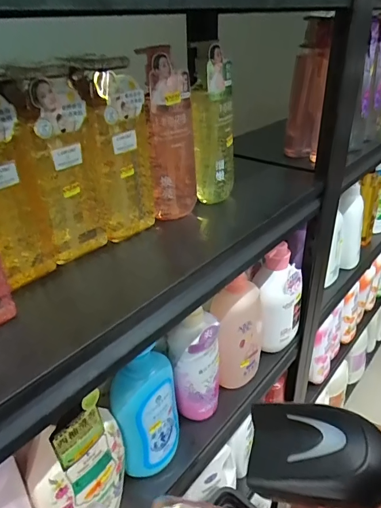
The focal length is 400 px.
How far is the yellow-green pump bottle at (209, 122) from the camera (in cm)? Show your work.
Edge pixels: (209, 41), (215, 203)
Actual span ≈ 23.2 cm
Span in pixels = √((215 − 209)² + (203 − 41)²) = 162 px
Distance = focal length × actual span ÷ span in pixels = 400 × 23.2 ÷ 162 = 57.3 cm
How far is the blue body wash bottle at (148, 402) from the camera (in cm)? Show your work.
Edge pixels: (139, 354), (154, 474)
Actual span ≈ 17.1 cm
Span in pixels = √((154 − 139)² + (474 − 354)²) = 121 px
Distance = focal length × actual span ÷ span in pixels = 400 × 17.1 ÷ 121 = 56.5 cm
